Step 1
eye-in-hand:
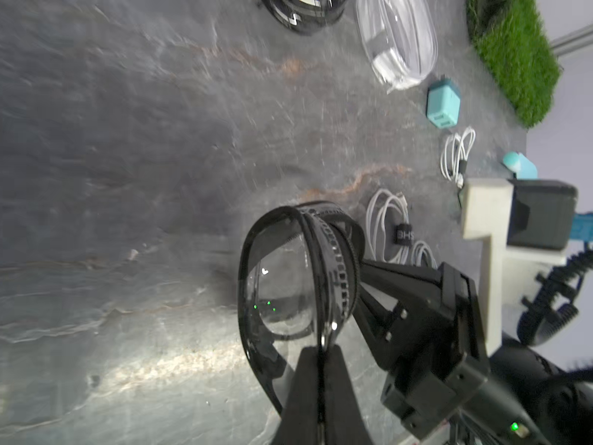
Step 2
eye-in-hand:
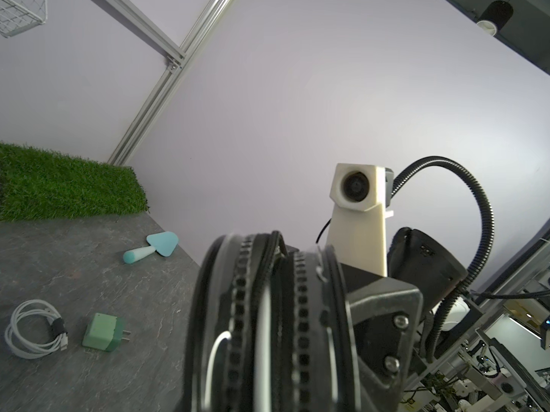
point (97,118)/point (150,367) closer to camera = point (150,367)
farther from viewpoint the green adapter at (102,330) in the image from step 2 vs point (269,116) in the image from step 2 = point (269,116) in the image from step 2
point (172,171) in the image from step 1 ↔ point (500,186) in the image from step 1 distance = 18.5cm
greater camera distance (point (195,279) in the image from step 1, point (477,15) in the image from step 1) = point (477,15) in the image from step 1
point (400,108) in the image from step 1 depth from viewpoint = 29.1cm
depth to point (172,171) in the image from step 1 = 16.1cm
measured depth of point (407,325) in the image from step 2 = 11.4cm
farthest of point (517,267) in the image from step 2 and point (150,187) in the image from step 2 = point (150,187) in the image from step 2
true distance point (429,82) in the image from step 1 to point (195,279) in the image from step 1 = 36.4cm
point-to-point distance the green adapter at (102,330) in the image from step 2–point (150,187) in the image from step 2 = 51.1cm
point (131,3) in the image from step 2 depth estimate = 52.6cm
